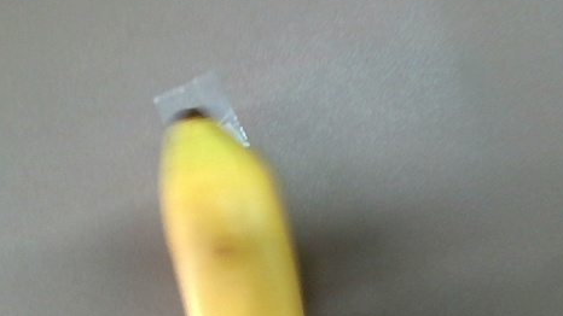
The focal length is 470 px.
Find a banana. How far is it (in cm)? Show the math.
Location: (228, 237)
Edge pixels: (185, 309), (299, 288)
Span in pixels = √((299 - 185)² + (309 - 288)²) = 116 px
Real span ≈ 3.3 cm
Distance = focal length × real span / span in pixels = 470 × 3.3 / 116 = 13.4 cm
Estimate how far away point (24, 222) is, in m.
0.159
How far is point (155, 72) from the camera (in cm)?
15.8
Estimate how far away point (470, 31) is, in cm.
16.1
